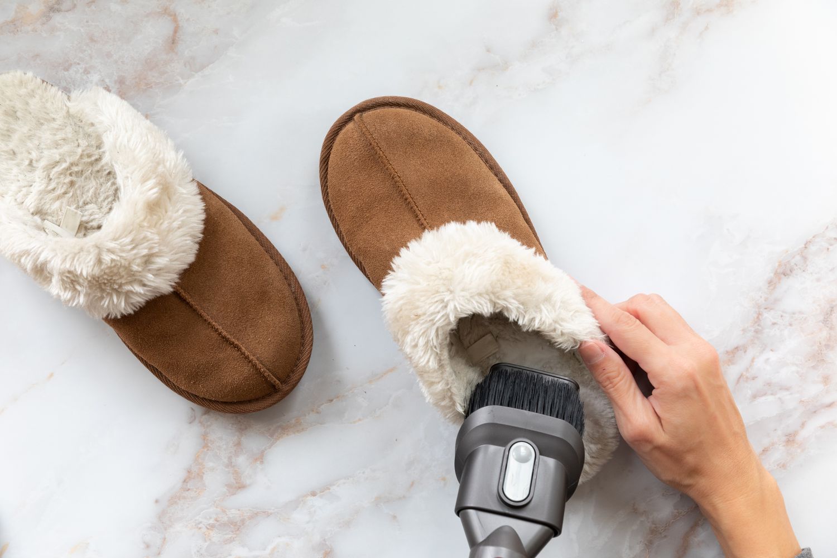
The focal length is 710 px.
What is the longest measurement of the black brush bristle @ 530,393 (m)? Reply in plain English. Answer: Somewhere around 0.062 m.
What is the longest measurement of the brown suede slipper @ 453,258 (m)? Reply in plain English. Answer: Somewhere around 0.261 m.
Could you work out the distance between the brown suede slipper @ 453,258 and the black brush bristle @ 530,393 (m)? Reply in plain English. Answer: It comes to 0.088 m.
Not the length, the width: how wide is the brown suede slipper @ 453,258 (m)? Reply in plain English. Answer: About 0.103 m, judging by the image.
